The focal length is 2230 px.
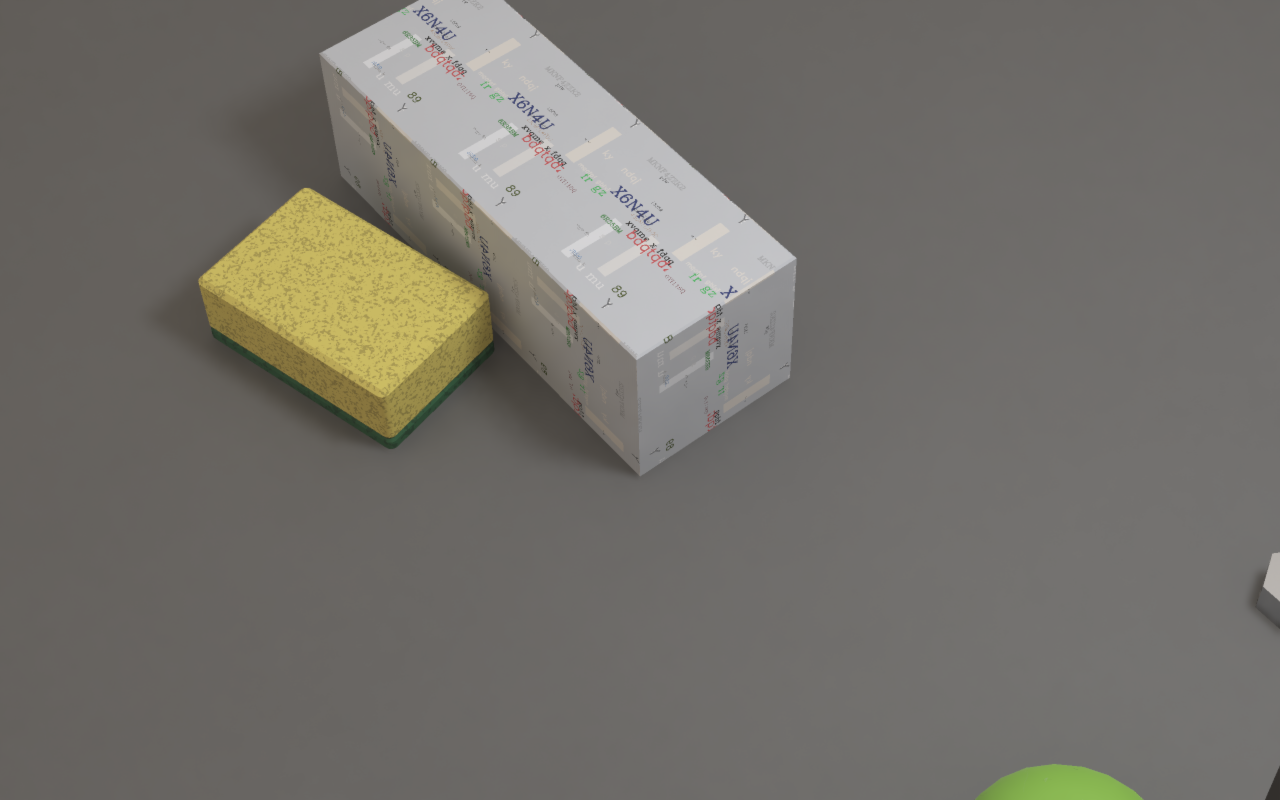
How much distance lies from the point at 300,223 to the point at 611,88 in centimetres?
16.2

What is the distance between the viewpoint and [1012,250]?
2.904 feet

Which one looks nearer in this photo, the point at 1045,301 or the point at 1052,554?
the point at 1052,554

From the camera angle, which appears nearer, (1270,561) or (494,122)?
(1270,561)

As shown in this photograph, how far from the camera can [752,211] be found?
90.0 centimetres

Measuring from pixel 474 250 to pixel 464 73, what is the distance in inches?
2.78

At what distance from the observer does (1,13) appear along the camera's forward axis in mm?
980

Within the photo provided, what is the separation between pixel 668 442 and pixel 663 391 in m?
0.032

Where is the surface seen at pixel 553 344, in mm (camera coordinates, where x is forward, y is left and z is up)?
(821, 32, 20)

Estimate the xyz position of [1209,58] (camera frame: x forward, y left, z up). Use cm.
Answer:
(94.9, -24.3, 14.5)

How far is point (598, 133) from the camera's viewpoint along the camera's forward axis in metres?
0.831

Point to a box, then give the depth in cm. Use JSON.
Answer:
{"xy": [564, 221], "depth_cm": 80.4}

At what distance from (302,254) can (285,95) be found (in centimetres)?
12.7

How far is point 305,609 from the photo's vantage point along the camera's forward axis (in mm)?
788

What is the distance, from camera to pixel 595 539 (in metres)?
0.804

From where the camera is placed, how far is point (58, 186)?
0.916 m

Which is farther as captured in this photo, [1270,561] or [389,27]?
[389,27]

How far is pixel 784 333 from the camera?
82.2 centimetres
